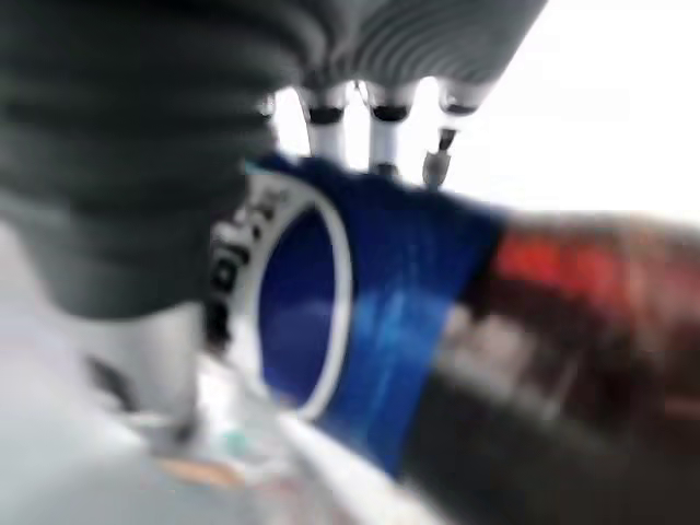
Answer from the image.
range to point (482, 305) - 0.067 m.
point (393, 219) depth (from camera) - 0.081 m.
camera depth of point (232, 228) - 0.091 m.
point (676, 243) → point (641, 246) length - 0.009 m.
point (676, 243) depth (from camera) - 0.066 m.
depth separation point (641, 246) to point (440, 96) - 0.063 m.
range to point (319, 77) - 0.102 m.
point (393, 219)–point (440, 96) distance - 0.074 m.
